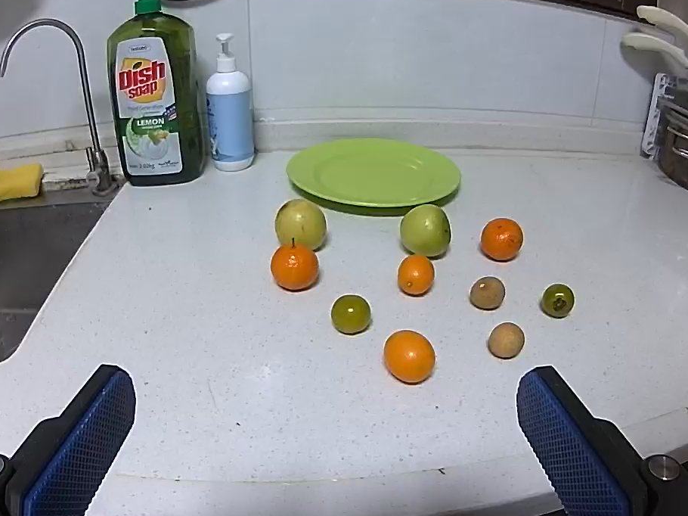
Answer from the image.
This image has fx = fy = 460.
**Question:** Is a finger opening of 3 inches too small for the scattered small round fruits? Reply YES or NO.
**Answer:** NO

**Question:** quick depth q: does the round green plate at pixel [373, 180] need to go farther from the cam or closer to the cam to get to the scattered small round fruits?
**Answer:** closer

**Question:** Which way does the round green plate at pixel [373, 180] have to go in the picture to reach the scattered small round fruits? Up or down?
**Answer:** down

